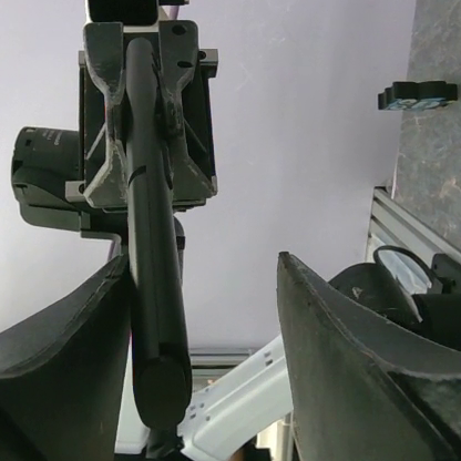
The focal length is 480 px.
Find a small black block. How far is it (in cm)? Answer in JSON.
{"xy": [418, 95], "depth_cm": 48.7}
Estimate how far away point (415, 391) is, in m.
0.050
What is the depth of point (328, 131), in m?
0.683
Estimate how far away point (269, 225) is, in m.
0.728
